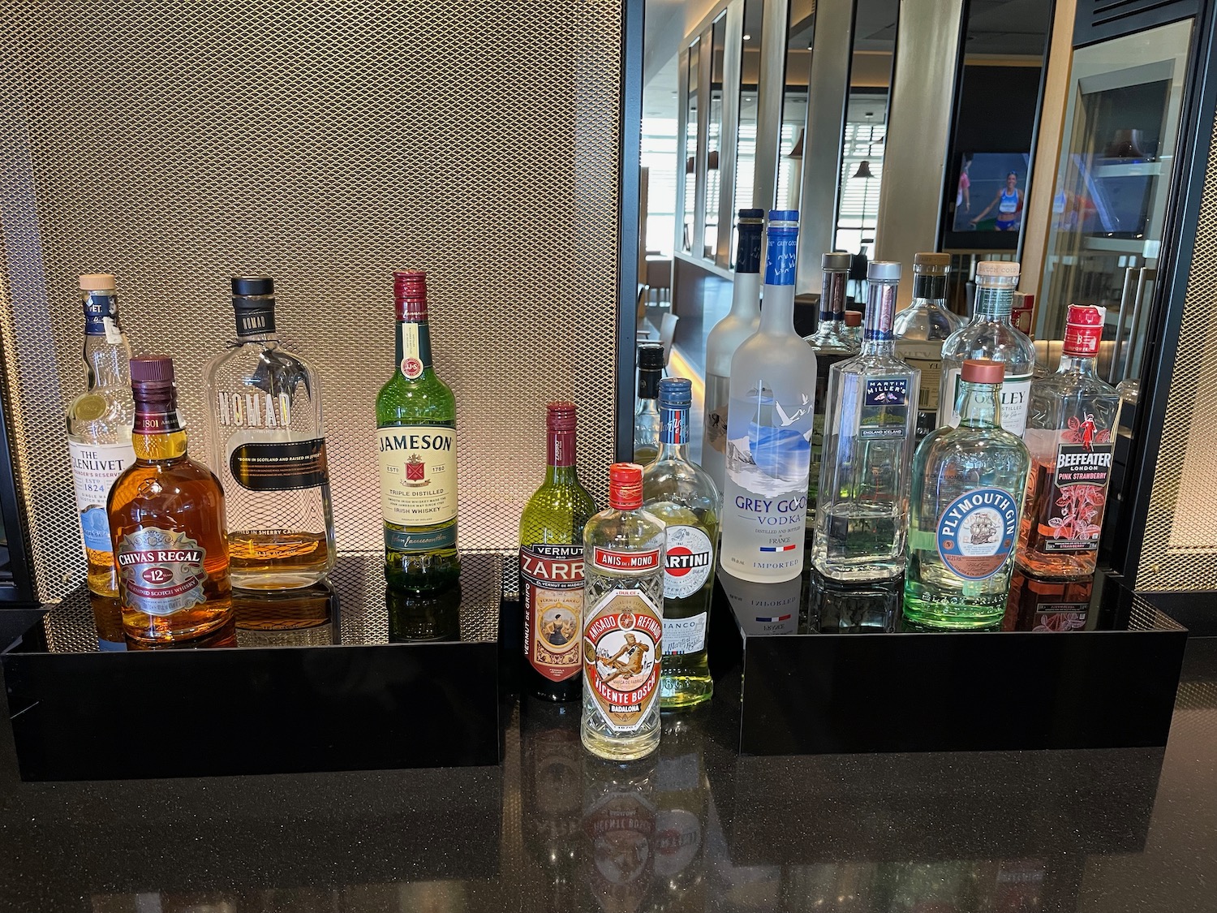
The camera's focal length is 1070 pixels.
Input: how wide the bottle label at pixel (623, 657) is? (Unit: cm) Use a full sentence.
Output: The real-world width of the bottle label at pixel (623, 657) is close to 6.4 centimeters.
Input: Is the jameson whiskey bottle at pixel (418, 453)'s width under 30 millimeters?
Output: no
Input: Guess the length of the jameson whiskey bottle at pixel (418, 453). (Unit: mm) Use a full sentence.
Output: At its longest, the jameson whiskey bottle at pixel (418, 453) measures roughly 285 millimeters.
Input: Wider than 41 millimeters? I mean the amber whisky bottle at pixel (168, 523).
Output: yes
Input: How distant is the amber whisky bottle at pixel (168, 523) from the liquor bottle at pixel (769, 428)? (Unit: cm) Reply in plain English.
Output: Straight-line distance, the liquor bottle at pixel (769, 428) to the amber whisky bottle at pixel (168, 523): 52.7 centimeters.
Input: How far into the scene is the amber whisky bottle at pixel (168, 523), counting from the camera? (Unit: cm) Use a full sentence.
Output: The amber whisky bottle at pixel (168, 523) lies at roughly 88.1 centimeters from the camera.
